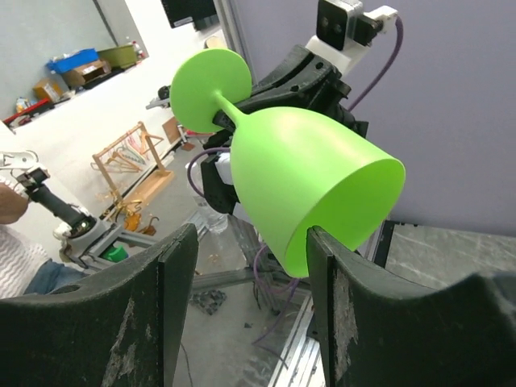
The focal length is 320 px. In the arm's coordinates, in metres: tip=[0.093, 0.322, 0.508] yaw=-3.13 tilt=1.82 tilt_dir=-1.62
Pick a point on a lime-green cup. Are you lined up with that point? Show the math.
Lime-green cup: at (305, 172)
Where the gripper would land if it went straight down: (265, 251)
Gap right in the image ~ 0.027 m
Gap up in the image ~ 0.014 m
Image right, in the arm's axes = (cos(yaw), sin(yaw)) = (cos(-3.13), sin(-3.13)) = (-1.000, -0.012)
Image up, in the arm's axes = (-sin(yaw), cos(yaw)) = (0.012, -1.000)
Move = gap right * image right + gap up * image up = 0.027 * (-1.000, -0.012) + 0.014 * (0.012, -1.000) = (-0.027, -0.014) m
New position = tip + move = (0.093, 0.322) + (-0.027, -0.014) = (0.066, 0.308) m
Distance to move = sqrt((-0.027)**2 + (-0.014)**2) = 0.030 m
Lined up (within 0.02 m)? 0.030 >= 0.02, so no
